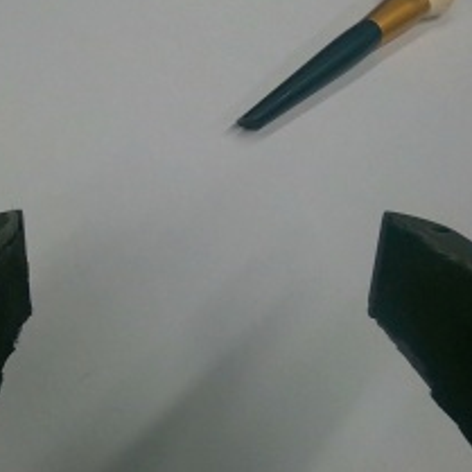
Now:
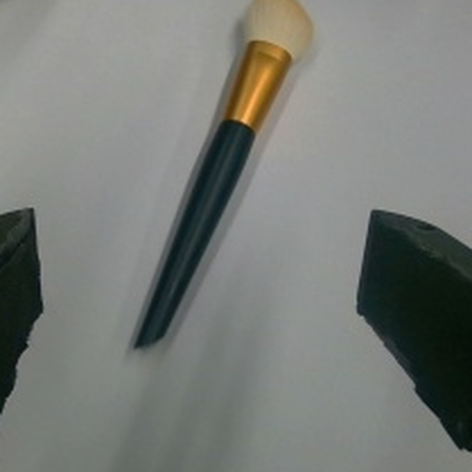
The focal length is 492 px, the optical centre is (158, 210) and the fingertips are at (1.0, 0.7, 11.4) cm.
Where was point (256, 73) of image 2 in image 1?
[400, 1]
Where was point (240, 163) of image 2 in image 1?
[360, 54]
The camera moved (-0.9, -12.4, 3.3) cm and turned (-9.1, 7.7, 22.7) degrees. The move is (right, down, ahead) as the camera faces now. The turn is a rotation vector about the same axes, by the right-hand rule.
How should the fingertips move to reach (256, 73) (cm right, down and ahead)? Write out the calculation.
Same point in image 1: (400, 1)
Lens distortion: small
Corrected for the turn = (400, 1) rotated by (9.1, -7.7, -22.7) degrees = (225, -156)
Shift in y = -156 - 73 = -229 px
Pixels from centre = -156 - 210 = -366 px
Depth = (focal length * move down - pixels from centre * move ahead) / shift = (492 * (-12.4) - (-366) * 3.3) / (-229) = (-6100.8 - (-1207.8)) / (-229) = -4893 / (-229) = 21.4 cm
Right of the camera = (x - centre x) * depth / focal length = (256 - 158) * 21.4 / 492 = 4.3 cm
Down from the camera = (y - centre y) * depth / focal length = (73 - 210) * 21.4 / 492 = -6.0 cm
From the fingertips = (right, down, depth) - fingertips = (4.3, -6.0, 21.4) - (1.0, 0.7, 11.4) = (3.3, -6.7, 10.0) cm
Is that point where the fingertips would close? no
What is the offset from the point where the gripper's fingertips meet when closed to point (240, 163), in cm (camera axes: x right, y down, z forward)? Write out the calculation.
Same point in image 1: (360, 54)
Lens distortion: small
Corrected for the turn = (360, 54) rotated by (9.1, -7.7, -22.7) degrees = (207, -85)
Shift in y = -85 - 163 = -248 px
Pixels from centre = -85 - 210 = -295 px
Depth = (focal length * move down - pixels from centre * move ahead) / shift = (492 * (-12.4) - (-295) * 3.3) / (-248) = (-6100.8 - (-973.5)) / (-248) = -5127.3 / (-248) = 20.7 cm
Right of the camera = (x - centre x) * depth / focal length = (240 - 158) * 20.7 / 492 = 3.4 cm
Down from the camera = (y - centre y) * depth / focal length = (163 - 210) * 20.7 / 492 = -2.0 cm
From the fingertips = (right, down, depth) - fingertips = (3.4, -2.0, 20.7) - (1.0, 0.7, 11.4) = (2.4, -2.7, 9.3) cm
Is that point where the fingertips would close? no
